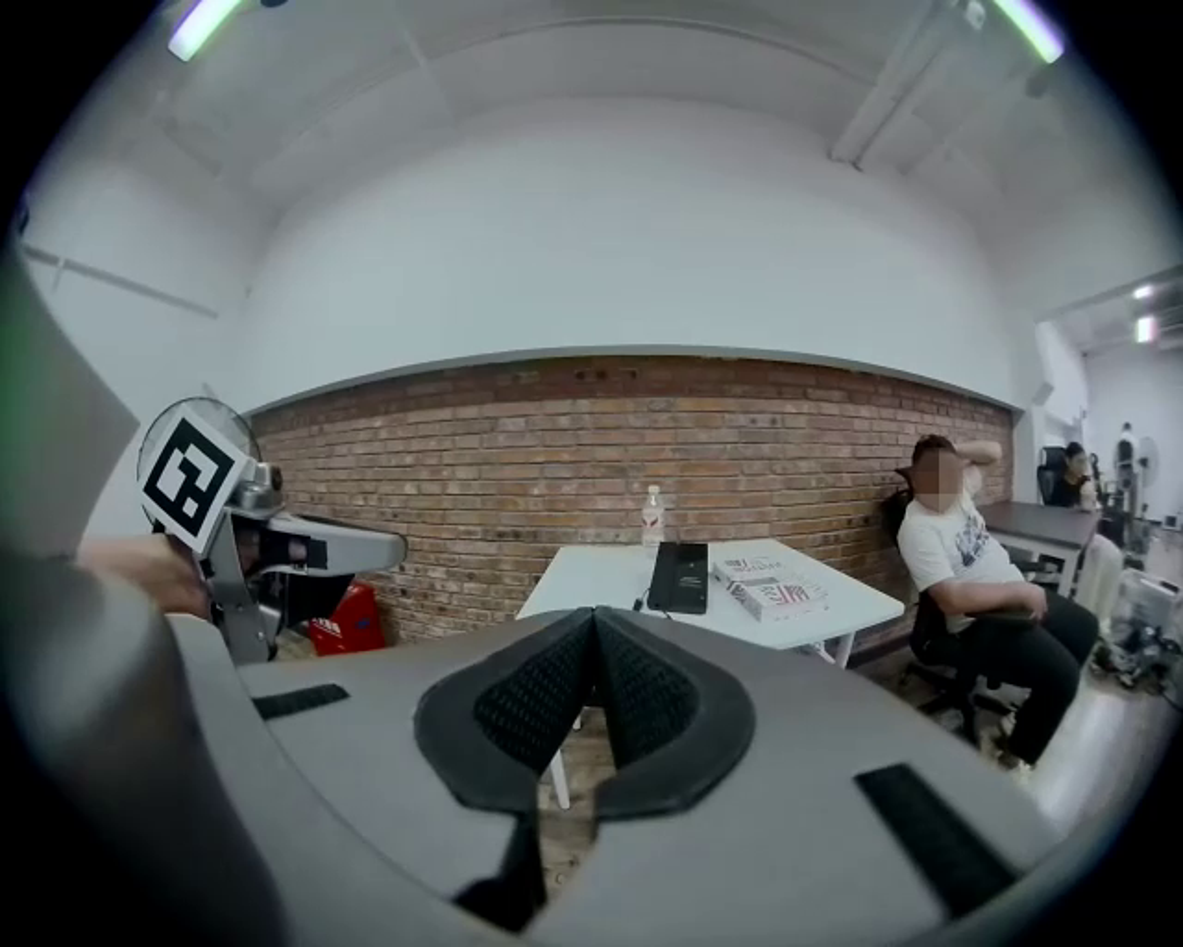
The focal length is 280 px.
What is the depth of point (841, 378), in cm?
92.9
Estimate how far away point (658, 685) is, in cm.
6.7
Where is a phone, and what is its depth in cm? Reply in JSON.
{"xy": [679, 576], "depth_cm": 57.0}
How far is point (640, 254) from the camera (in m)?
0.84
